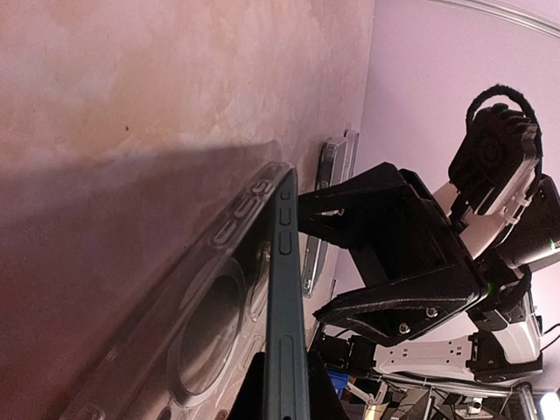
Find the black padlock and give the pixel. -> I don't see the black padlock anywhere in the frame.
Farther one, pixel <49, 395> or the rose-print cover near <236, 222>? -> I can't spot any rose-print cover.
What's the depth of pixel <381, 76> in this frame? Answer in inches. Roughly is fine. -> Somewhere near 24 in.
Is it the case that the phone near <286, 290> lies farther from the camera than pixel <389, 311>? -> nope
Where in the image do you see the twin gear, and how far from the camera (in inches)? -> The camera can't see the twin gear from here.
